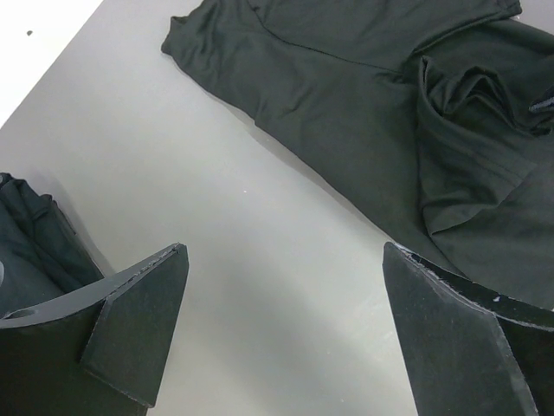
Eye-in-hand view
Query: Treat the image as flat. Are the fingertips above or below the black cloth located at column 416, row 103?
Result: below
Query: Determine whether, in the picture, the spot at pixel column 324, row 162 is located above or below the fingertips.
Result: above
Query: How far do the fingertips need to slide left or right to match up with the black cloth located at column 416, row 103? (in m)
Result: 0.108 right
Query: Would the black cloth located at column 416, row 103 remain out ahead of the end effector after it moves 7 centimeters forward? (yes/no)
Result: yes
